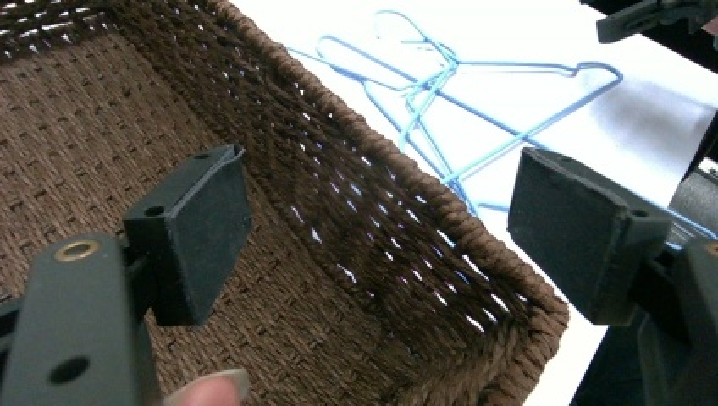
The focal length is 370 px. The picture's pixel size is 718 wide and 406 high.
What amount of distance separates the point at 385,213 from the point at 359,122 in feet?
0.130

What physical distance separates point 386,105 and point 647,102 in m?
0.312

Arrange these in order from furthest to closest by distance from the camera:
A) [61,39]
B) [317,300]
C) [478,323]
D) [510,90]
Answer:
1. [510,90]
2. [61,39]
3. [317,300]
4. [478,323]

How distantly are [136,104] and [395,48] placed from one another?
24.2 cm

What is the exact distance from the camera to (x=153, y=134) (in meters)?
0.259

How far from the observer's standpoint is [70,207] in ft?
0.719

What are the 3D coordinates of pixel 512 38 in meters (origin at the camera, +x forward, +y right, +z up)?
(0.430, 0.180, 0.195)

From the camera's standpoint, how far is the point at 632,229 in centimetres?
7.1

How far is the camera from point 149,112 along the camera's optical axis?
0.269 m

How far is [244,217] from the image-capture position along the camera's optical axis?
0.340ft

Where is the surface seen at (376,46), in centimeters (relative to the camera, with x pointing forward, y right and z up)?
(37.0, 1.8, 15.8)

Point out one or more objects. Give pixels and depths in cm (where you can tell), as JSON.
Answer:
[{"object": "hangers", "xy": [441, 71]}, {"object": "basket wall", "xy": [381, 170], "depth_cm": 14.1}]

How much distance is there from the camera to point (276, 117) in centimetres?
18.3

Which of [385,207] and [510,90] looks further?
[510,90]

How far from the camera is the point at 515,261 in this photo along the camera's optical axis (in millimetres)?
118

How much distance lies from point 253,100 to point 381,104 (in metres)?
0.156

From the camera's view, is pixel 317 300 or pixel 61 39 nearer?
pixel 317 300

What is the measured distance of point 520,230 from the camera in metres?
0.106
